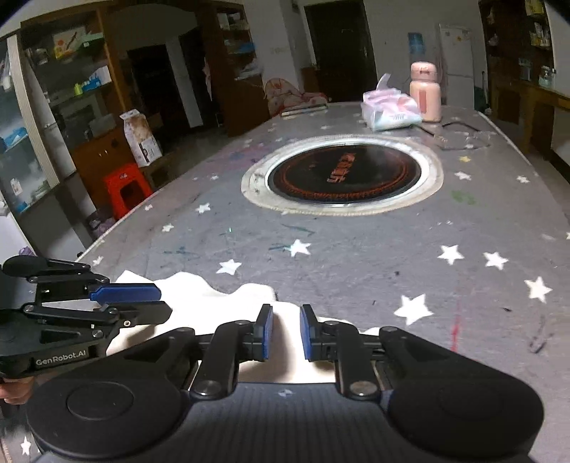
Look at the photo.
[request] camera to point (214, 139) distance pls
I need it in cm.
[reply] 371.3 cm
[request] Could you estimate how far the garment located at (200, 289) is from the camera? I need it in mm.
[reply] 220 mm
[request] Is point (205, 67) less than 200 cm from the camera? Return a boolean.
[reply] false
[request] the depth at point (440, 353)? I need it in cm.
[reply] 6.5 cm
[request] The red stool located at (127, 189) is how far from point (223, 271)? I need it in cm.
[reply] 186.7 cm
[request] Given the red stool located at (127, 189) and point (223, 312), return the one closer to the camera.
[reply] point (223, 312)
